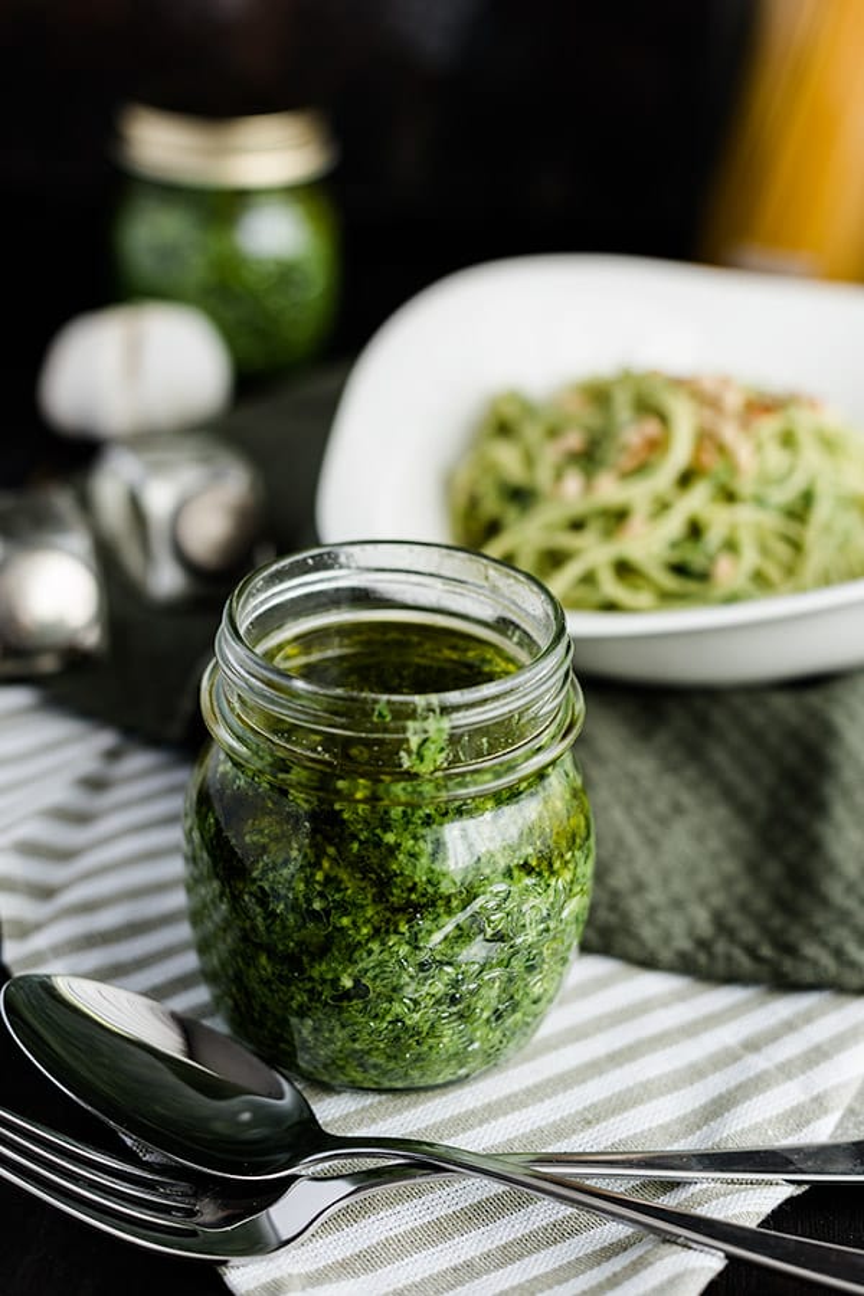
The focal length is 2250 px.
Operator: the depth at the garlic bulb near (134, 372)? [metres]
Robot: About 0.683 metres.
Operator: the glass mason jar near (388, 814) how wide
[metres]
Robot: About 0.081 metres.
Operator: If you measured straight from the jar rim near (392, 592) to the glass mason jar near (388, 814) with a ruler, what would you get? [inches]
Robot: About 2.2 inches.
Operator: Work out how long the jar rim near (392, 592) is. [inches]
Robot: About 2.8 inches.
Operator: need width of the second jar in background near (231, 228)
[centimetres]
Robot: About 7.9 centimetres.
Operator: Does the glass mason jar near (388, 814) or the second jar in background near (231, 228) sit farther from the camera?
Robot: The second jar in background.
